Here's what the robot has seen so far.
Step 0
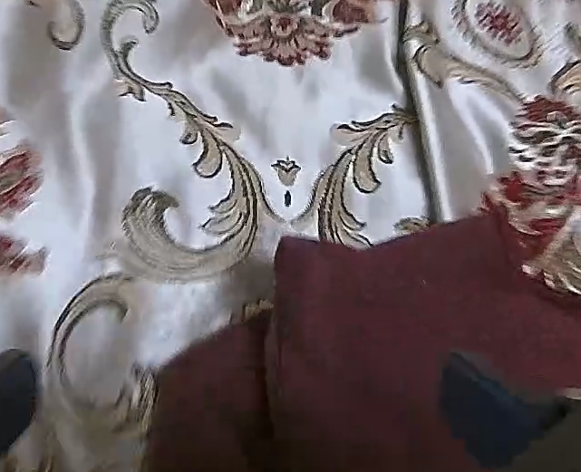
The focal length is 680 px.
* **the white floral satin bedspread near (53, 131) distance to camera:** 0.290 metres
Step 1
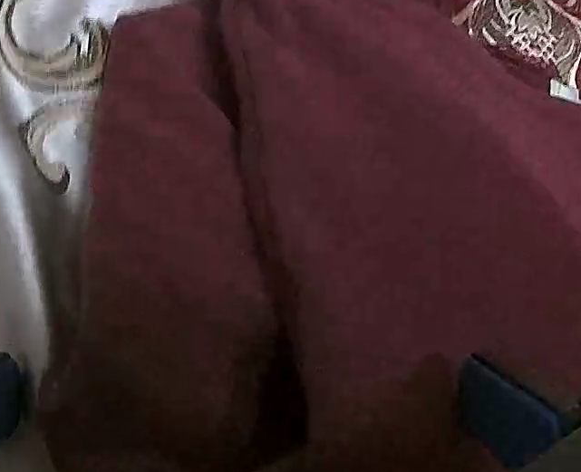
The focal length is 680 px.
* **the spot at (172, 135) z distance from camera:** 0.193 metres
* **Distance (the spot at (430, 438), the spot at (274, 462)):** 0.035 metres
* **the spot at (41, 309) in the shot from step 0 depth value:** 0.245 metres
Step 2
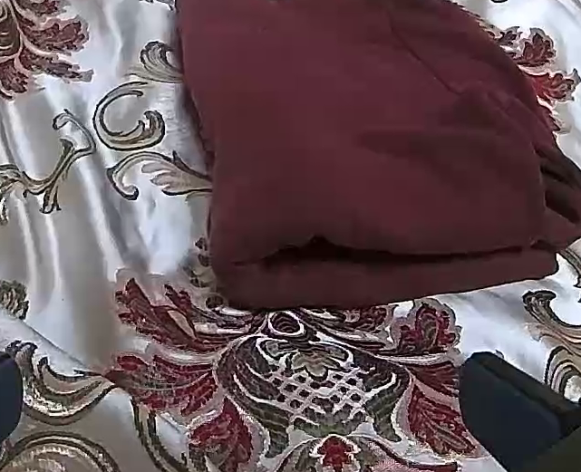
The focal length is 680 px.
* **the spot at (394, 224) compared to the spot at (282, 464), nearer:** the spot at (282, 464)
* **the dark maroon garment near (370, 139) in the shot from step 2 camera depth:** 0.326 metres
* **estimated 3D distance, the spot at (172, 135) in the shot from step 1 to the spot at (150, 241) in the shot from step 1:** 0.038 metres
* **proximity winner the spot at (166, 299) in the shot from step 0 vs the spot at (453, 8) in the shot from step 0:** the spot at (166, 299) in the shot from step 0
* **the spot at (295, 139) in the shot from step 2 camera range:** 0.312 metres
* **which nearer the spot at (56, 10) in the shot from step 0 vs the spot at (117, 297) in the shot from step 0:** the spot at (117, 297) in the shot from step 0
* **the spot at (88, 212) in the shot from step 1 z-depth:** 0.180 metres
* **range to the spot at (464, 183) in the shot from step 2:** 0.319 metres
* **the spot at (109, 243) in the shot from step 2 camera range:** 0.300 metres
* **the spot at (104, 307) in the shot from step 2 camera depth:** 0.275 metres
